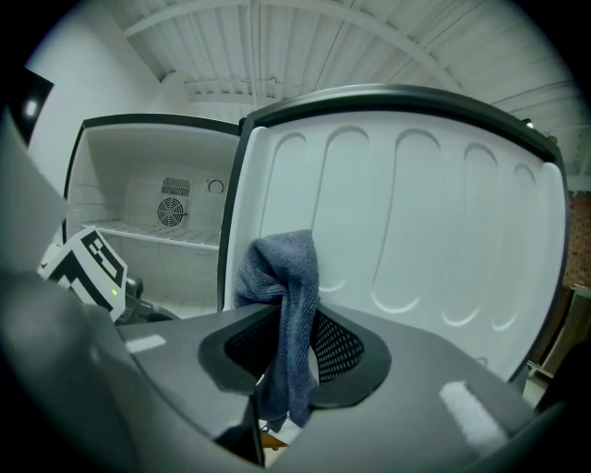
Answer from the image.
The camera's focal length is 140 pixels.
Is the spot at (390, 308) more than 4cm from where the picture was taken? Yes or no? Yes.
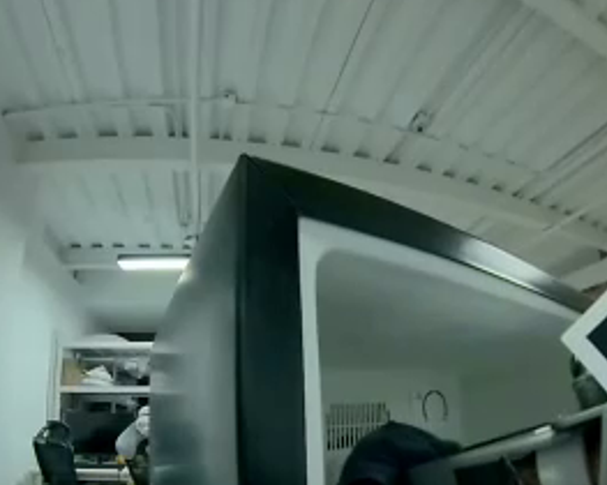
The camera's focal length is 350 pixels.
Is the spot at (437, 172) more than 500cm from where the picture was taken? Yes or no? No.
